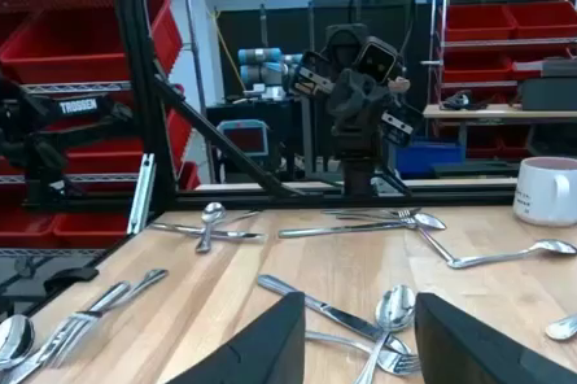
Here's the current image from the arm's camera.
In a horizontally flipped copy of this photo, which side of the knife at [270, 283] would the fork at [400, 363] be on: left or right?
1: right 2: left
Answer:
2
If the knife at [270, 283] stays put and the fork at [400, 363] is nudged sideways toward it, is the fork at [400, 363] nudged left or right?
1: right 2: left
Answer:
2
